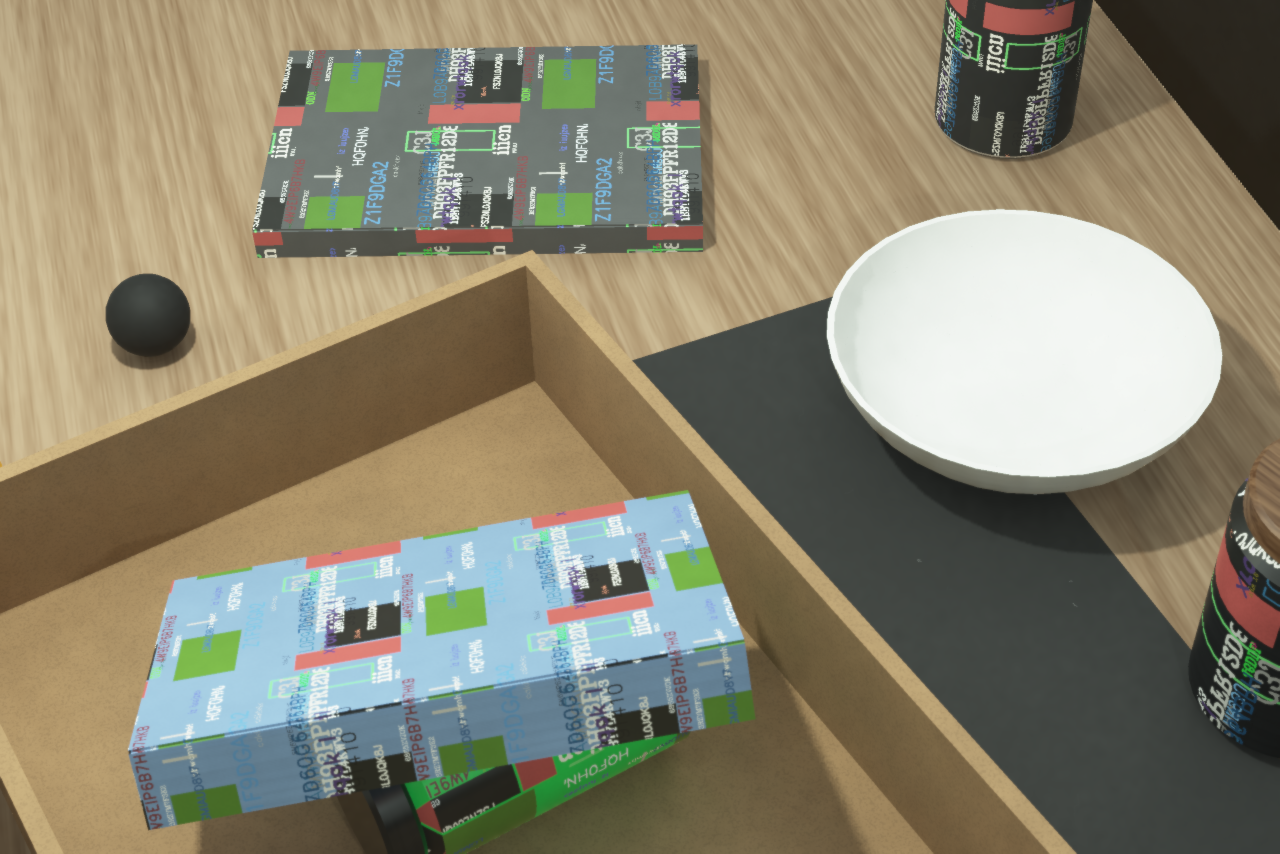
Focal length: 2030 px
| lens-to-ball at pixel <147, 315> distance | 95.4 centimeters |
| distant one of the bowl at pixel <1023, 350>, the book at pixel <436, 659> | The bowl |
| farther of point <466, 414> and point <95, 841> | Point <466, 414> |
| point <533, 162> depth from viewpoint | 105.3 centimeters |
